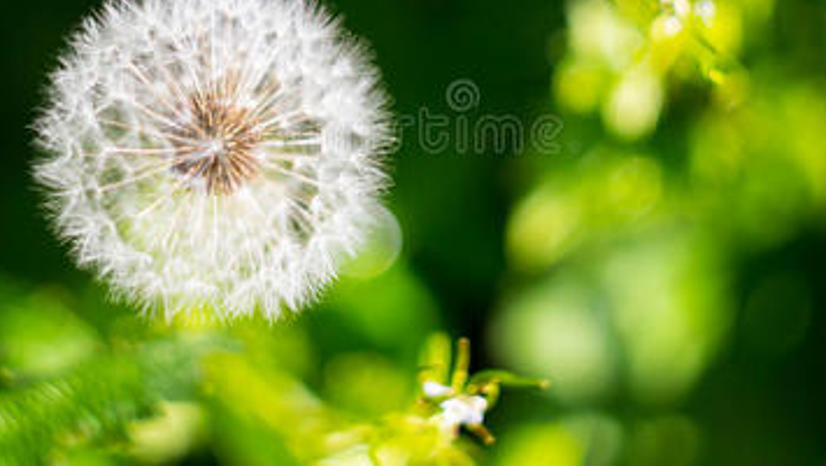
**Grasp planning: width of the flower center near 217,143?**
1.3 cm

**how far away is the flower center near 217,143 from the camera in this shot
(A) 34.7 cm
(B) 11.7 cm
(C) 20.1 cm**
(C)

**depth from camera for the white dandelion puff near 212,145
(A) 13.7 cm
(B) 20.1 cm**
(B)

